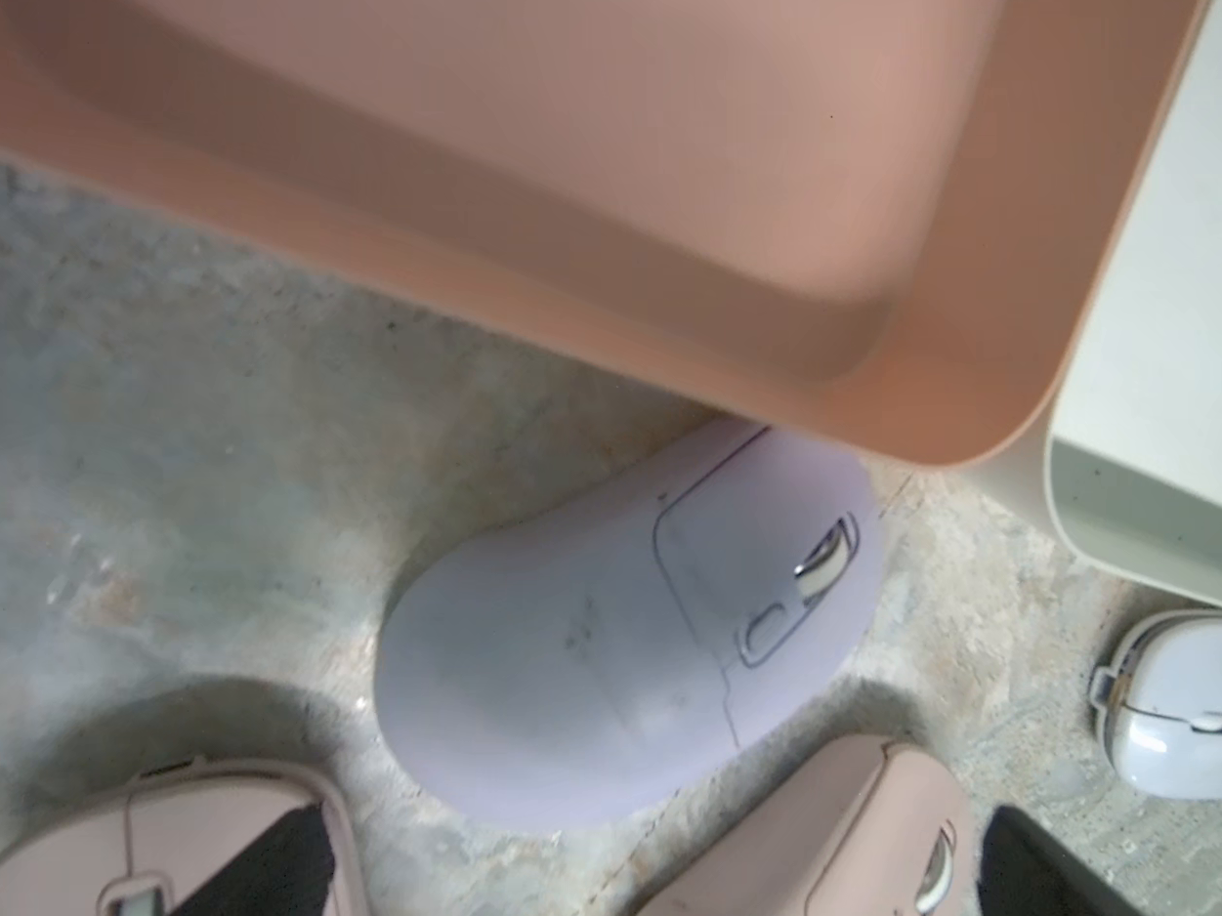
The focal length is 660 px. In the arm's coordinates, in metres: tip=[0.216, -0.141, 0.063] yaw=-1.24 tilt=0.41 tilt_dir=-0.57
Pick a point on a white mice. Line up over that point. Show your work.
White mice: pixel (608, 645)
Going straight down, the gripper lands at: (612, 738)
Gap right in the picture ≈ 0.000 m
Gap up in the picture ≈ 0.016 m
Picture right, in the arm's axes = (cos(yaw), sin(yaw)) = (cos(-1.24), sin(-1.24)) = (0.325, -0.946)
Picture up, in the arm's axes = (-sin(yaw), cos(yaw)) = (0.946, 0.325)
Move = gap right · picture right + gap up · picture up = 0.000 · (0.325, -0.946) + 0.016 · (0.946, 0.325) = (0.015, 0.005) m
Goal = tip + move = (0.216, -0.141) + (0.015, 0.005) = (0.231, -0.136) m
Length of the move = √(0.015² + 0.005²) = 0.016 m
Lined up before moving (within 0.02 m)? 0.016 < 0.02, so yes
